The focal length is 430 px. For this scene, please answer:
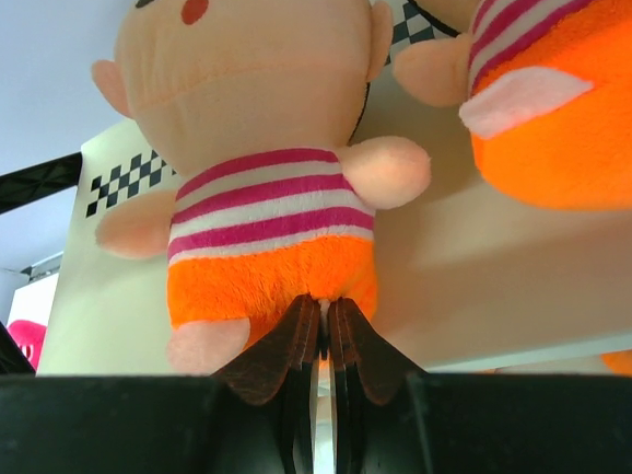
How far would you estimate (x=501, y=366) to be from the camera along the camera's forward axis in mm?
149

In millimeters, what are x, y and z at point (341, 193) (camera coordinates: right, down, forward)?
(9, -15, 144)

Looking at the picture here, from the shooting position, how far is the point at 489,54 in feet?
0.404

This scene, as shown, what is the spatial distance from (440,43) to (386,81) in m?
0.083

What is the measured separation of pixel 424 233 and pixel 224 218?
83 mm

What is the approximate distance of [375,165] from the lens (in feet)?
0.459

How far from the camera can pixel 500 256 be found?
0.519 feet

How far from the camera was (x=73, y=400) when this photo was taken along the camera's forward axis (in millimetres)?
32

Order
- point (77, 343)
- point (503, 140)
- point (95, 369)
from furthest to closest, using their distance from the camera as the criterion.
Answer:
point (77, 343), point (95, 369), point (503, 140)

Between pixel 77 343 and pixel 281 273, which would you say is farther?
pixel 77 343

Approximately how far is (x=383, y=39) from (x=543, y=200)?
91 mm

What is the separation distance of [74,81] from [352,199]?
1.476ft

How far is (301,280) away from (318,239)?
14 mm

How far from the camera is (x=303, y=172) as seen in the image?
5.71 inches

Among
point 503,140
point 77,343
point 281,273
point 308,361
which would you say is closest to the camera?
point 308,361

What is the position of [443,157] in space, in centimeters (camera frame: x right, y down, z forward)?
(5.6, -3.5, 18.7)

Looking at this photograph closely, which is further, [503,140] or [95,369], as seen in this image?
[95,369]

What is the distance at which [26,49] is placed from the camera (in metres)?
0.428

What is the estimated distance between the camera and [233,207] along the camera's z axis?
145mm

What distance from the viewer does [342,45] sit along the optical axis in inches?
6.29

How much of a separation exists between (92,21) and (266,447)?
1.536 feet

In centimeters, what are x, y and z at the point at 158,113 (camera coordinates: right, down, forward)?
(-6.0, -4.7, 16.6)

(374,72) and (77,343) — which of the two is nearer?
(374,72)
